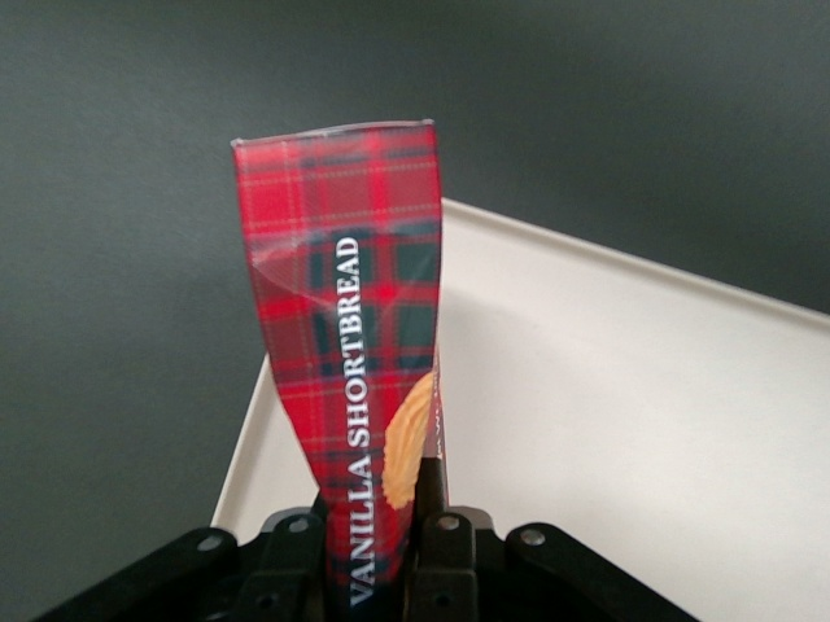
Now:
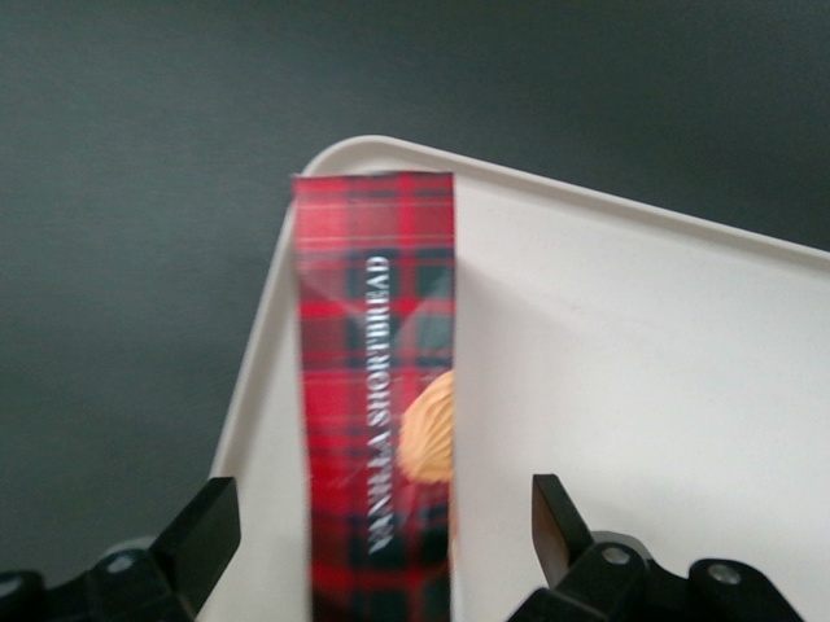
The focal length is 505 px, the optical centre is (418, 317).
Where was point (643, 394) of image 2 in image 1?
[585, 396]
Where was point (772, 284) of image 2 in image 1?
[690, 311]
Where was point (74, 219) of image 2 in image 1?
[123, 237]
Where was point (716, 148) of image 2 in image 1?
[651, 200]
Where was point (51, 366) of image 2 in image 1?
[100, 358]
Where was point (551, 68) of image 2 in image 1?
[522, 129]
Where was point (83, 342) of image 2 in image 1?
[128, 340]
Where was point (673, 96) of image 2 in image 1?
[619, 157]
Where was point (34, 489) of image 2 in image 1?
[84, 459]
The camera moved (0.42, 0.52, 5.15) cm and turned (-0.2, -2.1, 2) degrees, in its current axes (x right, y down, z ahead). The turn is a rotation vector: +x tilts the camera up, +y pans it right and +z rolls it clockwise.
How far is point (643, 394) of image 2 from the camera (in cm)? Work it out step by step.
In image 1: (585, 396)
Lens distortion: small
With the camera's turn undone = (585, 396) rotated by (0.2, 2.1, -2) degrees = (608, 389)
Parallax in x = 608 − 643 = -35 px
Pixels from centre = 608 − 418 = 190 px
Depth = (focal length × move right − pixels from centre × move ahead) ÷ parallax = (505 × 0.42 − 190 × 5.15) ÷ (-35) = (212.1 − 978.5) ÷ (-35) = -766.4 ÷ (-35) = 21.9 cm
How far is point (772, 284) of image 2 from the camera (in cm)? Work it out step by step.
In image 1: (690, 311)
Lens distortion: small
With the camera's turn undone = (690, 311) rotated by (0.2, 2.1, -2) degrees = (714, 299)
Parallax in x = 714 − 772 = -58 px
Pixels from centre = 714 − 418 = 296 px
Depth = (focal length × move right − pixels from centre × move ahead) ÷ parallax = (505 × 0.42 − 296 × 5.15) ÷ (-58) = (212.1 − 1524.4) ÷ (-58) = -1312.3 ÷ (-58) = 22.6 cm
